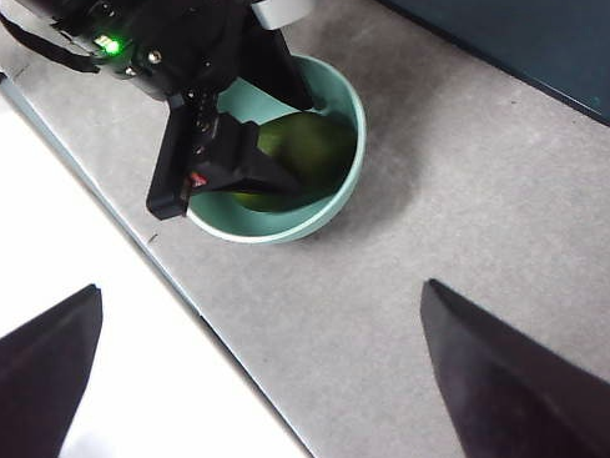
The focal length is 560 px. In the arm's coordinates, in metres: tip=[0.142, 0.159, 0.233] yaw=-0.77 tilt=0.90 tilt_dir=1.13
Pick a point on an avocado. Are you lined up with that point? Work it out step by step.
Avocado: pixel (302, 160)
Where the gripper would land, going straight down: (412, 386)
Error right in the picture ~ -0.039 m
Error up in the picture ~ 0.117 m
Picture right, in the arm's axes = (cos(yaw), sin(yaw)) = (cos(-0.77), sin(-0.77)) = (0.718, -0.696)
Picture up, in the arm's axes = (-sin(yaw), cos(yaw)) = (0.696, 0.718)
Move = error right * picture right + error up * picture up = -0.039 * (0.718, -0.696) + 0.117 * (0.696, 0.718) = (0.053, 0.111) m
Goal = tip + move = (0.142, 0.159) + (0.053, 0.111) = (0.195, 0.270) m
Distance to move = sqrt(0.053**2 + 0.111**2) = 0.123 m
Lined up (within 0.02 m)? 0.123 >= 0.02, so no
